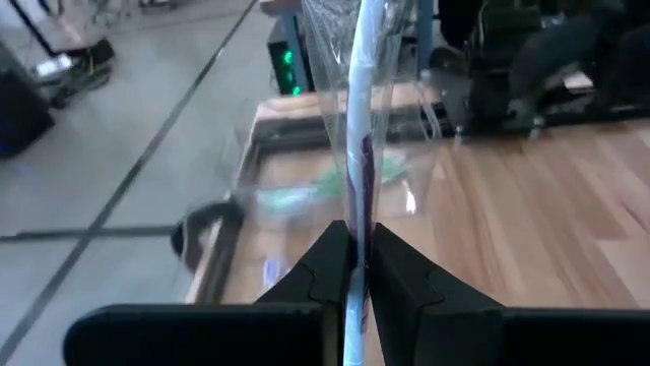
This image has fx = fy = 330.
point column 138, row 158 z distance from camera (centimeters): 221
farther object (point column 36, row 209 | point column 592, row 280): point column 36, row 209
point column 592, row 280 ↔ point column 590, row 234 distance (centimeters): 6
line length point column 36, row 209 to point column 114, row 69 (centimeters): 215
point column 148, row 194 distance to camera (centimeters): 191
depth reading for point column 590, row 234 (centimeters): 35
point-to-point distance point column 148, row 194–point column 305, row 244 (centimeters): 181
point column 305, row 244 vs point column 114, row 69 nearer: point column 305, row 244
